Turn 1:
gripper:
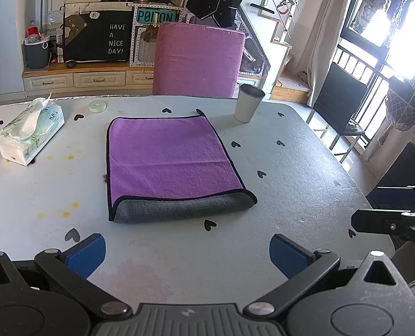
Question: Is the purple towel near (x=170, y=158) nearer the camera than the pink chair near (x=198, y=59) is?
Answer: yes

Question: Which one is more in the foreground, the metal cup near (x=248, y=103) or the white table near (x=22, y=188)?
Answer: the white table

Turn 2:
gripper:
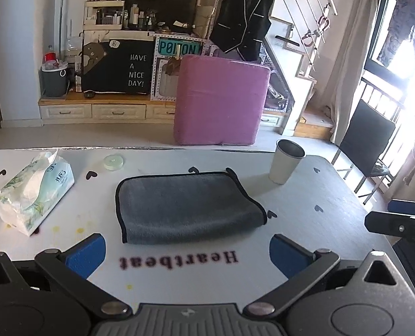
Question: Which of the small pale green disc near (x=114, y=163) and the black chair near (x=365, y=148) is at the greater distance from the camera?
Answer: the black chair

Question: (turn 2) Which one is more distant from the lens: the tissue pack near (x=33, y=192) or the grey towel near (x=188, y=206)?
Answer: the grey towel

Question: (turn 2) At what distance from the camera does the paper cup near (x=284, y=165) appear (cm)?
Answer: 62.1 cm

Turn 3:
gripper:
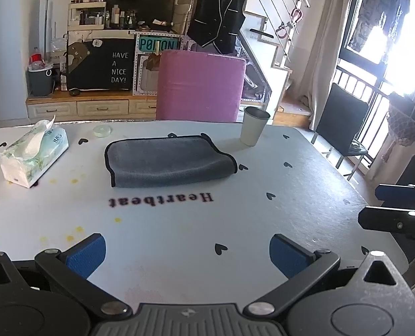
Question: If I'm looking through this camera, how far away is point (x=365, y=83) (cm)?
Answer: 234.8 cm

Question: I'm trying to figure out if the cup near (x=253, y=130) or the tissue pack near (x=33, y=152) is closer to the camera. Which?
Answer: the tissue pack

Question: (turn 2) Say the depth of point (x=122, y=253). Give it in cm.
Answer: 40.5 cm

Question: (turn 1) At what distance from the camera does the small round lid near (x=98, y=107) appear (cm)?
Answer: 63.4 cm

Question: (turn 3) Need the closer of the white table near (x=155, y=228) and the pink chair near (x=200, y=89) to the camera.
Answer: the white table

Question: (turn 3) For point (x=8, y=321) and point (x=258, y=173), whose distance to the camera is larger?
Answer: point (x=258, y=173)

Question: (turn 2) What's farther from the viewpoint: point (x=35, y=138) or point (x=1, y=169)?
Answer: point (x=35, y=138)

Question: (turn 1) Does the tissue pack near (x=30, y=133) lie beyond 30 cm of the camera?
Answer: yes

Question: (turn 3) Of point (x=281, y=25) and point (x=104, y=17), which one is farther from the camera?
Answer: point (x=281, y=25)

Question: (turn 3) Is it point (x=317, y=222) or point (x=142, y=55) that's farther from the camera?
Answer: point (x=142, y=55)

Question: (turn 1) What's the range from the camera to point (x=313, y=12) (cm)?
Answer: 246.6 cm

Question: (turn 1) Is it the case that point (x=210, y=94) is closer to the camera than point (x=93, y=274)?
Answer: no

